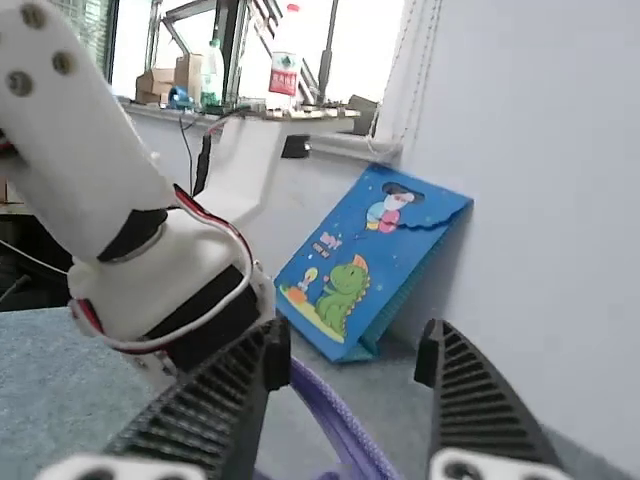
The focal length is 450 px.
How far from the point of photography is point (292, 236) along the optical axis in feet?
3.03

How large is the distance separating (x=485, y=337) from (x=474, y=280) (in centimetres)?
7.1

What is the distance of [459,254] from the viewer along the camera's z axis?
1.949 feet

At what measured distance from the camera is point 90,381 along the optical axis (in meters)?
0.42

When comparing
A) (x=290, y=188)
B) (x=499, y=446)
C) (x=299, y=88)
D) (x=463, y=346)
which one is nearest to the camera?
(x=499, y=446)

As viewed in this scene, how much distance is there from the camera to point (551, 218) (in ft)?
1.66

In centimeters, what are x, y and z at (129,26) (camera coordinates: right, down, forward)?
(-133.2, -142.5, 301.1)

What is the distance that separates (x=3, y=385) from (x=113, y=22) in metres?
3.31

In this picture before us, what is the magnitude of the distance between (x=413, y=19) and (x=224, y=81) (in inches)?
55.26

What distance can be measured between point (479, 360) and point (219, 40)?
2.12 metres

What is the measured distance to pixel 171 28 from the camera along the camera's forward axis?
2659 mm

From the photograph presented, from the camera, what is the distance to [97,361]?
45.4cm

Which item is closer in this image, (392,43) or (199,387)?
(199,387)

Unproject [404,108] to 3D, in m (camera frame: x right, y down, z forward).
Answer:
(0.118, -0.209, 0.714)

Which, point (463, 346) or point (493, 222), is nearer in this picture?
point (463, 346)

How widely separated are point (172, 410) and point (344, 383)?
0.43m

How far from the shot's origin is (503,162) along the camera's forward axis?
22.17 inches

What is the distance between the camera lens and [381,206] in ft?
2.23

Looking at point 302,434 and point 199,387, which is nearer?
point 199,387

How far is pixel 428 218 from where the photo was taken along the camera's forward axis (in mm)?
611

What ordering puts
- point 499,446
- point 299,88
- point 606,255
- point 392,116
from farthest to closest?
point 299,88, point 392,116, point 606,255, point 499,446

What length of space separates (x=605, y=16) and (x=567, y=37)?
0.138 feet

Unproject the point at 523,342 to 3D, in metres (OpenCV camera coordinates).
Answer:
(0.220, 0.116, 0.515)
